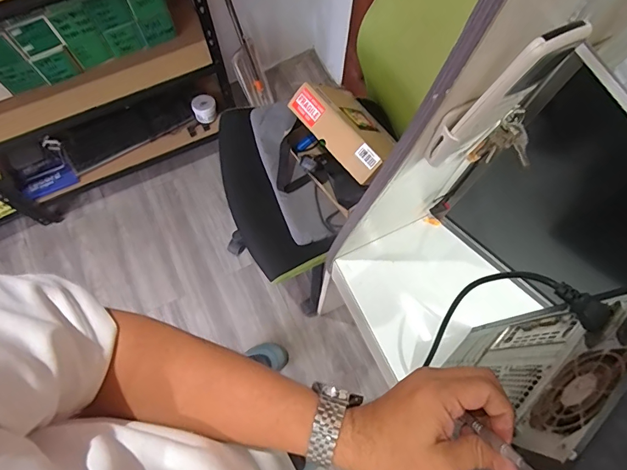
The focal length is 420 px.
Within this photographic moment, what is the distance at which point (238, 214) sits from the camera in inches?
54.44

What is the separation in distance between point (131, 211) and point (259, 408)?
137.2 cm

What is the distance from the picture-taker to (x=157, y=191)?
1.54 meters

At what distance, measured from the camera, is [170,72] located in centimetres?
119.6

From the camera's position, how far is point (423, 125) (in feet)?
1.27

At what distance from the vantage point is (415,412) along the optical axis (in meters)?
0.31

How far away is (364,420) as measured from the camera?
32.9 centimetres

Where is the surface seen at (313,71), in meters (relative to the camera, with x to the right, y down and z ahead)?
(-0.001, -0.669, 1.703)

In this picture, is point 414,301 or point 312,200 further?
point 312,200

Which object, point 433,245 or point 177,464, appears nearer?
point 177,464

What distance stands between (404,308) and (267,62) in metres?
1.35

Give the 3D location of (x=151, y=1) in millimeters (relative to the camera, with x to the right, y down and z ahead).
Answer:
(-424, -609, 1085)

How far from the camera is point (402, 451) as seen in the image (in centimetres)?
30.9

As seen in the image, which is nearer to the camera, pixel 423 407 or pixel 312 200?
pixel 423 407

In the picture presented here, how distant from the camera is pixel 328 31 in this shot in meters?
1.66

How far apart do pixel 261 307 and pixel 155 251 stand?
42.9 cm

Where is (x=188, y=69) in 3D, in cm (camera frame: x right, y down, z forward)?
(-36.0, -47.5, 119.2)

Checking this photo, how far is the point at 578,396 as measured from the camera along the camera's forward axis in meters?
0.30

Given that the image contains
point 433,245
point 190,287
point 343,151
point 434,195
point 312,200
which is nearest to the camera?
point 434,195

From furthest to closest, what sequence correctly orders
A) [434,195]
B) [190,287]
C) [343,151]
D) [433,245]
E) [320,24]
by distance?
[320,24]
[190,287]
[343,151]
[433,245]
[434,195]

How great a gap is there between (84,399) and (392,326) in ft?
1.52

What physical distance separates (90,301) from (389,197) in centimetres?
35.6

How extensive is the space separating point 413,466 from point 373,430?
37 mm
